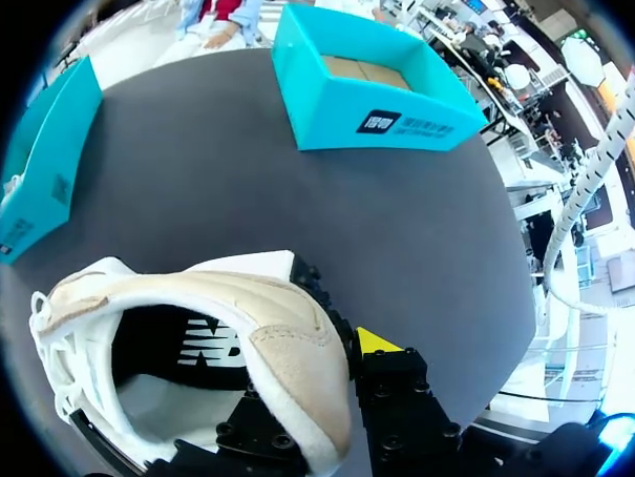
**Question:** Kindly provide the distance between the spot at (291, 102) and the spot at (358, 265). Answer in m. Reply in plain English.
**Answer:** The segment joining the spot at (291, 102) and the spot at (358, 265) has a length of 0.271 m.

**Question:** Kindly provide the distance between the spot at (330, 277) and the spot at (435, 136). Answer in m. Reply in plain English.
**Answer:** The segment joining the spot at (330, 277) and the spot at (435, 136) has a length of 0.328 m.

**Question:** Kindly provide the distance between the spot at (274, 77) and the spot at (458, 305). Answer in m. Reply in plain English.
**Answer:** The segment joining the spot at (274, 77) and the spot at (458, 305) has a length of 0.560 m.

